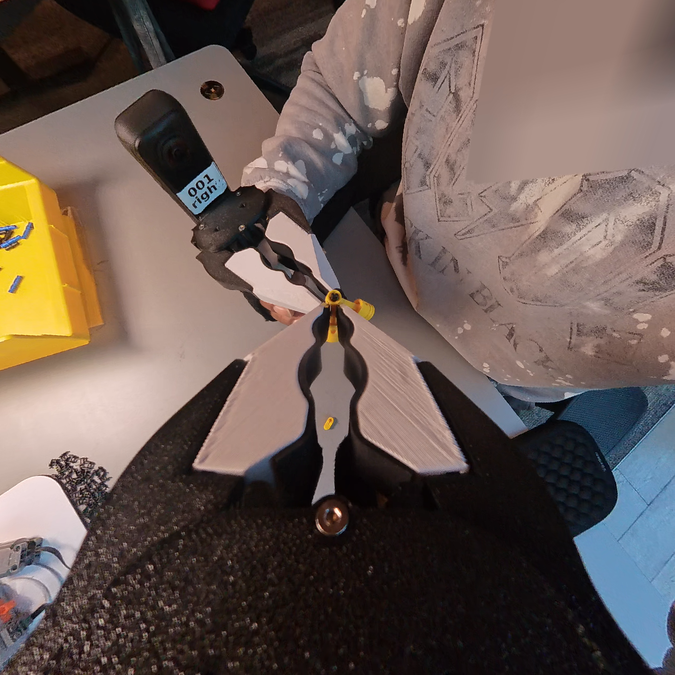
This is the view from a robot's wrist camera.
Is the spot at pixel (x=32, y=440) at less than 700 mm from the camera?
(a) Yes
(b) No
a

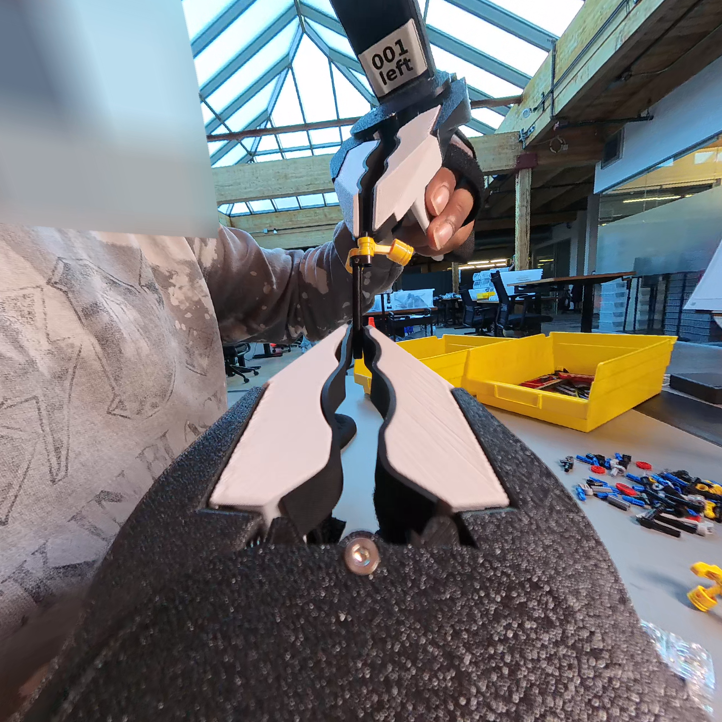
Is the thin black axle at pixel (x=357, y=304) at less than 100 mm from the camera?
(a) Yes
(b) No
b

